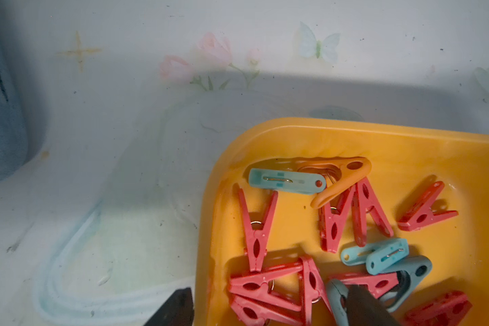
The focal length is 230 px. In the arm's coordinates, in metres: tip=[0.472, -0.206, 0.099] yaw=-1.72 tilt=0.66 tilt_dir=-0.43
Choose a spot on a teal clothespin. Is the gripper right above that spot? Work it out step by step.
Teal clothespin: pixel (293, 182)
Where the gripper would land: (248, 253)
Error right in the picture ≈ 0.031 m
Error up in the picture ≈ 0.047 m
Picture right, in the arm's axes = (cos(yaw), sin(yaw)) = (cos(-1.72), sin(-1.72)) = (-0.149, -0.989)
Picture up, in the arm's axes = (-sin(yaw), cos(yaw)) = (0.989, -0.149)
Move = error right × picture right + error up × picture up = 0.031 × (-0.149, -0.989) + 0.047 × (0.989, -0.149) = (0.042, -0.038) m
New position = tip + move = (0.472, -0.206) + (0.042, -0.038) = (0.514, -0.244) m
Distance to move = √(0.042² + (-0.038)²) = 0.057 m
Lined up (within 0.02 m)? 0.057 ≥ 0.02, so no
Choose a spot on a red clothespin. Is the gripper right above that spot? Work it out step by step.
Red clothespin: pixel (420, 216)
Where the gripper would land: (248, 253)
Error right in the picture ≈ 0.150 m
Error up in the picture ≈ 0.023 m
Picture right, in the arm's axes = (cos(yaw), sin(yaw)) = (cos(-1.72), sin(-1.72)) = (-0.149, -0.989)
Picture up, in the arm's axes = (-sin(yaw), cos(yaw)) = (0.989, -0.149)
Move = error right × picture right + error up × picture up = 0.150 × (-0.149, -0.989) + 0.023 × (0.989, -0.149) = (0.000, -0.152) m
New position = tip + move = (0.472, -0.206) + (0.000, -0.152) = (0.472, -0.358) m
Distance to move = √(0.000² + (-0.152)²) = 0.152 m
Lined up (within 0.02 m)? 0.152 ≥ 0.02, so no
